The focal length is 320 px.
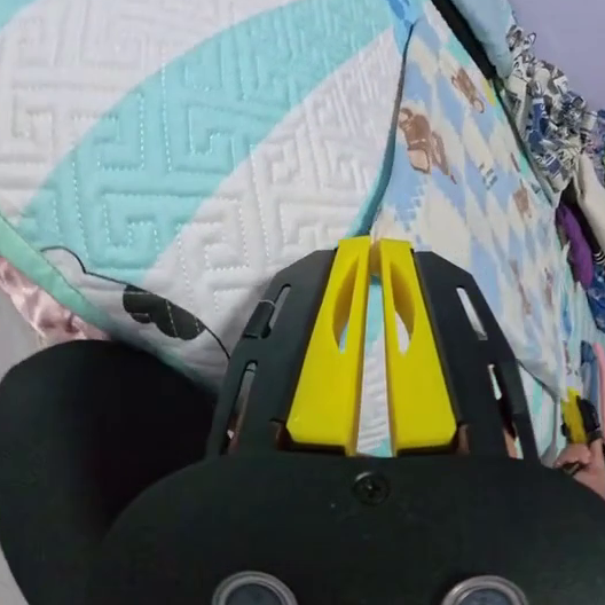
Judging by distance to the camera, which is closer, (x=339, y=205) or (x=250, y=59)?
(x=250, y=59)

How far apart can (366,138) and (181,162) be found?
0.163 m

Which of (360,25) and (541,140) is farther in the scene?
(541,140)

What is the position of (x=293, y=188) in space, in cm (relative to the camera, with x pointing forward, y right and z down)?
(20.3, -0.7, -7.3)

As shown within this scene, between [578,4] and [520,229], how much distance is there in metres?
1.462

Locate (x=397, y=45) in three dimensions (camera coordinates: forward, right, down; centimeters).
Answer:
(29.9, 10.2, -31.4)

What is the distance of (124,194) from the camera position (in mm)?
151

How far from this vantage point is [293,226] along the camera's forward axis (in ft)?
0.673

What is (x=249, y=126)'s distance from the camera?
180mm

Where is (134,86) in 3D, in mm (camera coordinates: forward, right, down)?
(139, -98, -107)

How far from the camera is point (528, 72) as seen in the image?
1.522 ft

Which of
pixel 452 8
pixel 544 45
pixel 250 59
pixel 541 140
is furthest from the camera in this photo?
pixel 544 45

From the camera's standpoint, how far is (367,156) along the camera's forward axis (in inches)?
9.67

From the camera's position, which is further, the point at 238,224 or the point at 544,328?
the point at 544,328

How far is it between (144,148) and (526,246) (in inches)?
23.09

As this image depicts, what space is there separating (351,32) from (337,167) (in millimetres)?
164

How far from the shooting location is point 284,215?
0.660 feet

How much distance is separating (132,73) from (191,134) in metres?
0.050

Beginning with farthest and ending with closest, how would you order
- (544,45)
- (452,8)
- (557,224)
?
(544,45)
(557,224)
(452,8)

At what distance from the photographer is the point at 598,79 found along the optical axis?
34.06 inches

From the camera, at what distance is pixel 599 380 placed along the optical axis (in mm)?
765

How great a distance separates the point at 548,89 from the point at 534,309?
20.37 inches

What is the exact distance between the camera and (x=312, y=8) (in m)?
0.205
